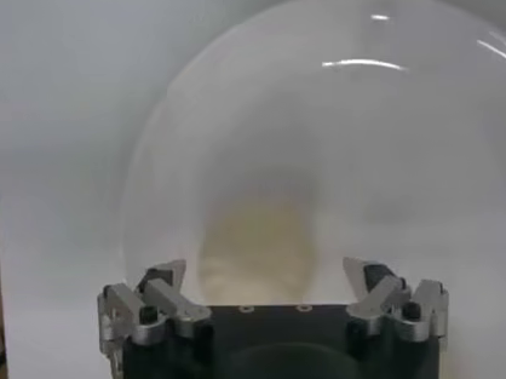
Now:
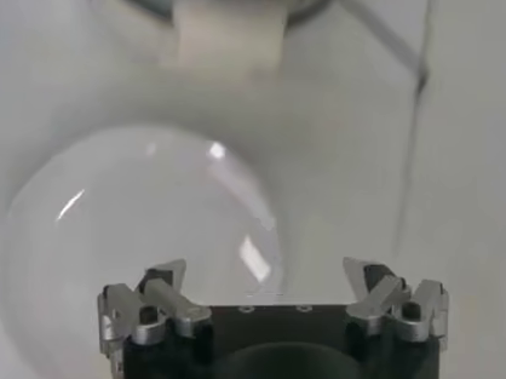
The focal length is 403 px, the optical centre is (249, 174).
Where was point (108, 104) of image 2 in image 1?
out of view
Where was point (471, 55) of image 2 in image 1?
out of view
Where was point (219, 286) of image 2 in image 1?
[485, 252]
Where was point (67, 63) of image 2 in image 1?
out of view
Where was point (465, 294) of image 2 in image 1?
out of view
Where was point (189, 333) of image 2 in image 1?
on the gripper
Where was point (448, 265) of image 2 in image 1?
out of view
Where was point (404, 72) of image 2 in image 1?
out of view
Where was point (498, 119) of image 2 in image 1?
out of view
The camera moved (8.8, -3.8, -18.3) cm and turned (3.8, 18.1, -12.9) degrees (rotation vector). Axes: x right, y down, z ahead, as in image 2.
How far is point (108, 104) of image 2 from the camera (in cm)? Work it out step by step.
In image 1: out of view, so can't triangulate
Depth ≈ 45.3 cm
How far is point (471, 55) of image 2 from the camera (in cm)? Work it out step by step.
In image 1: out of view, so can't triangulate
Depth ≈ 59.0 cm
